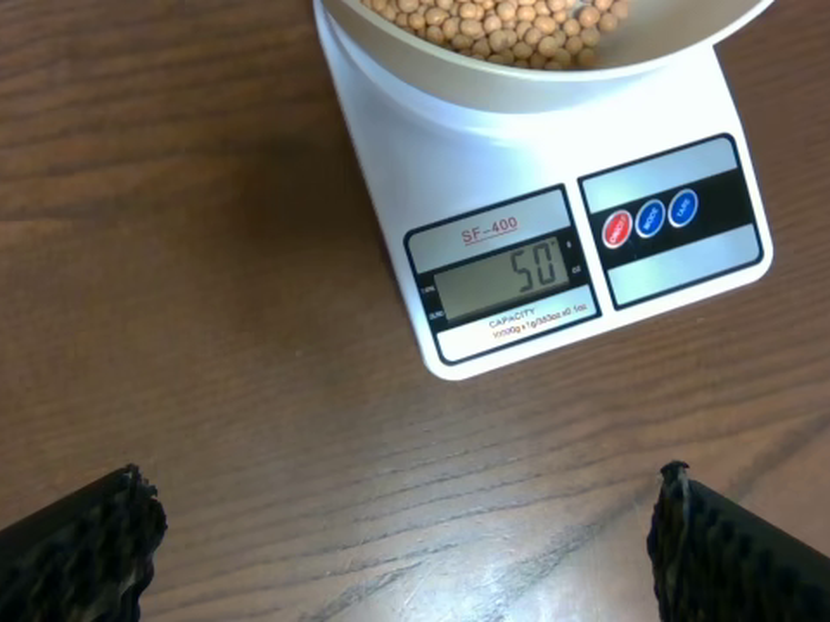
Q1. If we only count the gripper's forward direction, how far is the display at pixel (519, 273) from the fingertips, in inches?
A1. 5.3 in ahead.

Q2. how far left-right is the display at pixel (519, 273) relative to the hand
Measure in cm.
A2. For the display at pixel (519, 273): 4.3 cm to the right.

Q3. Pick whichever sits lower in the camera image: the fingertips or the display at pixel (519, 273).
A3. The fingertips are lower in the camera image.

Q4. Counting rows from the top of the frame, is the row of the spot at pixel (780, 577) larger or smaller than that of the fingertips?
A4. The row number is larger for the spot at pixel (780, 577).

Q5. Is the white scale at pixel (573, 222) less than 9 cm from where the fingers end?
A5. No

